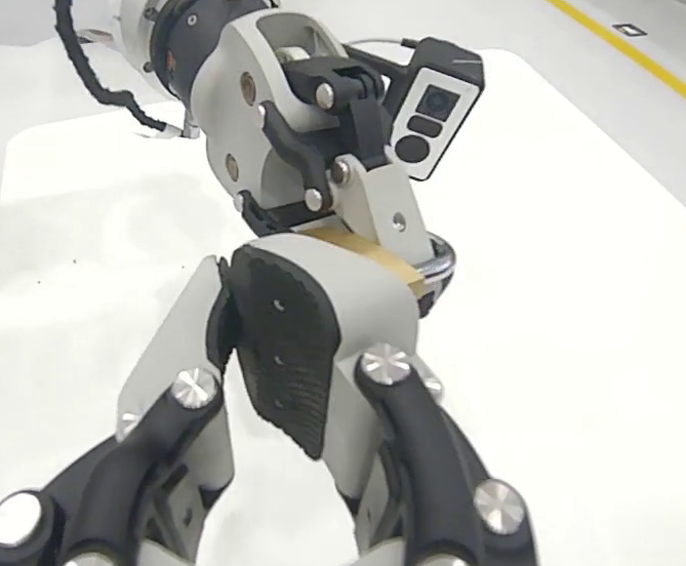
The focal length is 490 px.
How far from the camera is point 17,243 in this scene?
0.383m

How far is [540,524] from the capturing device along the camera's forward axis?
0.294 meters

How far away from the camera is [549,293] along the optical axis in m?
0.395

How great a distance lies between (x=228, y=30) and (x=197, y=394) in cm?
13.5

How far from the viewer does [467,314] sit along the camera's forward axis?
377 millimetres

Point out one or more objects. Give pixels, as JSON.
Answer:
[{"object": "silver shackle", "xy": [444, 261]}]

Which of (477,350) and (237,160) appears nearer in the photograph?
(237,160)

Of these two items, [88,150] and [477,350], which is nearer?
[477,350]

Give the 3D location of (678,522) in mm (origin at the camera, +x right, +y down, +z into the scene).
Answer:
(191, 136, 302)

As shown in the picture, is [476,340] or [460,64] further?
[476,340]

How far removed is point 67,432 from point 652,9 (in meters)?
3.175

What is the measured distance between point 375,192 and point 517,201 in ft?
1.107

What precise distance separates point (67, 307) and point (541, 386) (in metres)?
0.345

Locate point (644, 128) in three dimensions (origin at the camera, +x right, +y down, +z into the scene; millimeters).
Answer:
(1088, -559, 1870)

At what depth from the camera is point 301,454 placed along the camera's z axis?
0.302 meters

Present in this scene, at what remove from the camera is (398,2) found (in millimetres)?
2422

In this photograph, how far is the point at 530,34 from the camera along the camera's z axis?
2279 mm

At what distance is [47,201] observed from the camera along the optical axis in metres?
0.414
